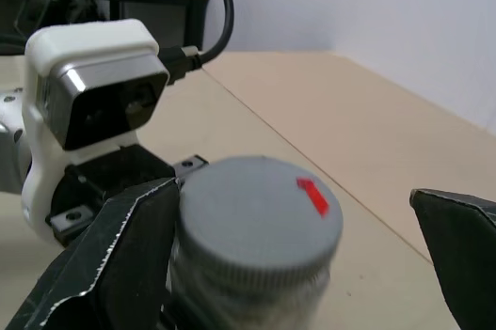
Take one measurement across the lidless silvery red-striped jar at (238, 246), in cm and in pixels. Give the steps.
Actual size ~ 4.2 cm
Edges: (179, 235), (329, 265)
Apparent size = sqrt((329 - 179)**2 + (265 - 235)**2) = 153 px
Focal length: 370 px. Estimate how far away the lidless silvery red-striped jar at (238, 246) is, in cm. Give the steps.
Distance = focal length * actual size / apparent size = 370 * 4.2 / 153 = 10.2 cm
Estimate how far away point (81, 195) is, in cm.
16.5
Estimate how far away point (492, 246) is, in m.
0.070
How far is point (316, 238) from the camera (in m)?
0.103
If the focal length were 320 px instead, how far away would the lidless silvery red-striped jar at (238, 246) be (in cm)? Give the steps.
Distance = focal length * actual size / apparent size = 320 * 4.2 / 153 = 8.8 cm
